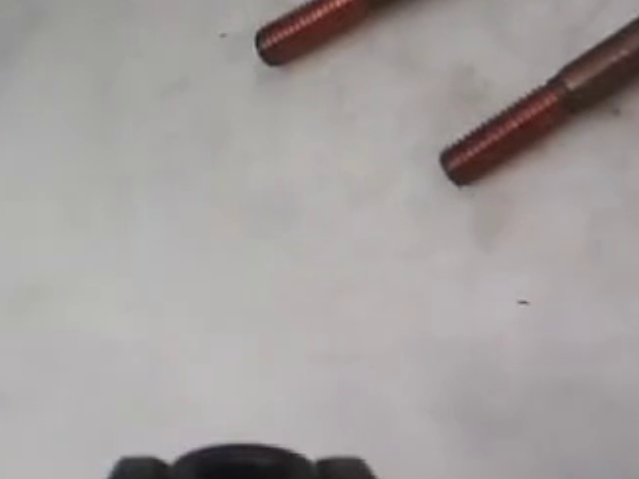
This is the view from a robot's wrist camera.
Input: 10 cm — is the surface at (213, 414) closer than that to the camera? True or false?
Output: false
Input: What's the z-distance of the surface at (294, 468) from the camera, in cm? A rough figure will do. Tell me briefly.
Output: Estimated at 11 cm.
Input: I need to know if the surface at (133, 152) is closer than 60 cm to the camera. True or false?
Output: true
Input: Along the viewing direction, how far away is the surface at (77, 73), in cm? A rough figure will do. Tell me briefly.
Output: Looks like 24 cm.
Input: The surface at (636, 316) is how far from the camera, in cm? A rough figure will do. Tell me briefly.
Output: It's roughly 21 cm from the lens.
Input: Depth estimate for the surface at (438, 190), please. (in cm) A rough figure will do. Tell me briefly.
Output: The surface at (438, 190) sits about 22 cm away.
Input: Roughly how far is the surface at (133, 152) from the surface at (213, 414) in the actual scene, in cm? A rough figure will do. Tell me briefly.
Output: It comes to 7 cm.
